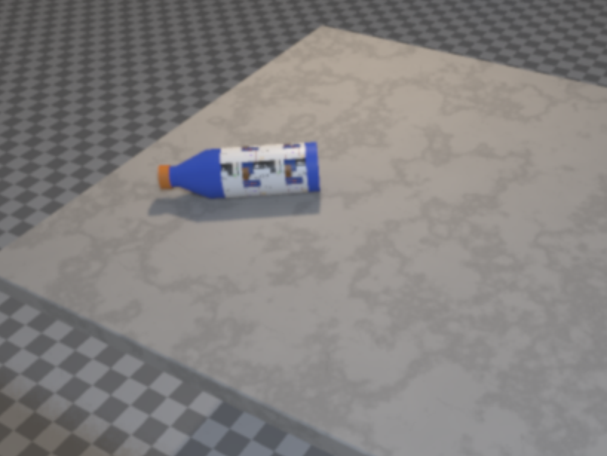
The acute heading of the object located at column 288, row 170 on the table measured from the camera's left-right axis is 1 degree.
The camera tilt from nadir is 52 degrees.
